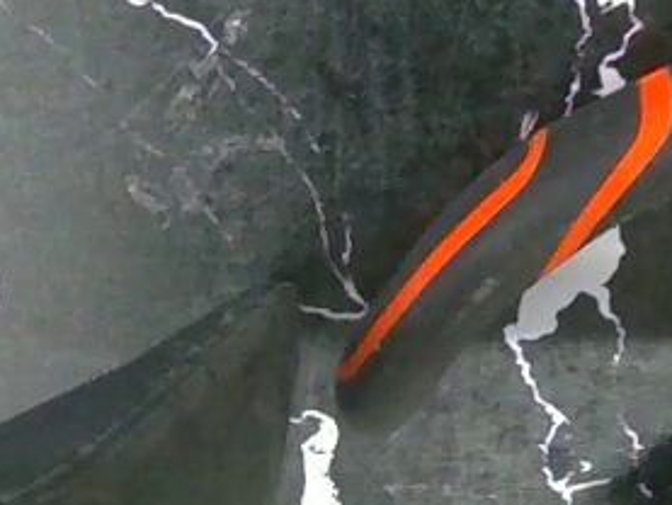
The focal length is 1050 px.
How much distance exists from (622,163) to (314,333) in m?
0.06

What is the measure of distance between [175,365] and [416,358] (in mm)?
37

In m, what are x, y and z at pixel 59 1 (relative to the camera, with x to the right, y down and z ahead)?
(-0.033, -0.031, 0.135)

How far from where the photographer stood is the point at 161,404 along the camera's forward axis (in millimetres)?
102

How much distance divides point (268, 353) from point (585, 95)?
51mm

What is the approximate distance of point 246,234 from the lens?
149 mm

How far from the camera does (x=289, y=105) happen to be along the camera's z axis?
0.14 m

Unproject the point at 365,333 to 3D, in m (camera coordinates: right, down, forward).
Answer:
(0.005, 0.011, 0.145)

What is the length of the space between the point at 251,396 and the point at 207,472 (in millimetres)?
16

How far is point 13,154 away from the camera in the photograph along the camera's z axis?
148mm

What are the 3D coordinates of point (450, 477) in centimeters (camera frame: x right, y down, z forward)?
(1.9, 3.5, 16.8)

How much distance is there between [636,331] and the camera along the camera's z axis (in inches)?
5.83

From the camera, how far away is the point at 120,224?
0.15 metres

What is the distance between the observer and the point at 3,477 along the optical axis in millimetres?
86

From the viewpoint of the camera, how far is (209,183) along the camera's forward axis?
0.15 meters

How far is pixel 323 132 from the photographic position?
13.9 centimetres
